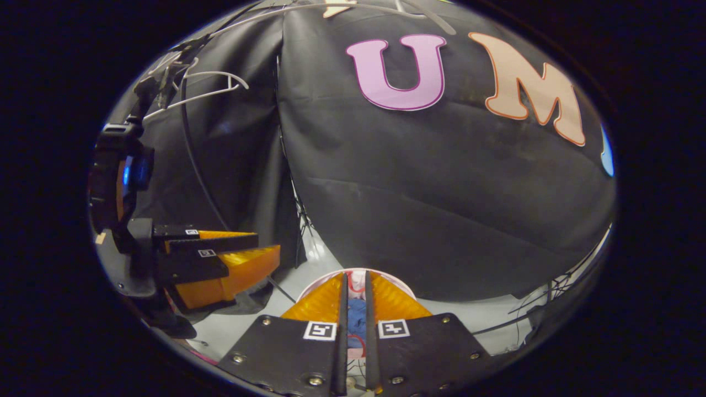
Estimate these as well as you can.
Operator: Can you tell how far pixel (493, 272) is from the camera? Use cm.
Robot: 47.7 cm, roughly.
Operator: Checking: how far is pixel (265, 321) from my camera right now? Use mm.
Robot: About 60 mm.
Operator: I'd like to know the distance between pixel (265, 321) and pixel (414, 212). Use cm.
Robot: Straight line: 53.5 cm.
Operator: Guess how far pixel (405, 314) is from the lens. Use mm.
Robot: Somewhere near 78 mm.
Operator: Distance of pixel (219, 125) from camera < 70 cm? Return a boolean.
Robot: true
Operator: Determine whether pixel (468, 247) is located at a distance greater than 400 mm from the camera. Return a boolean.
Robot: true
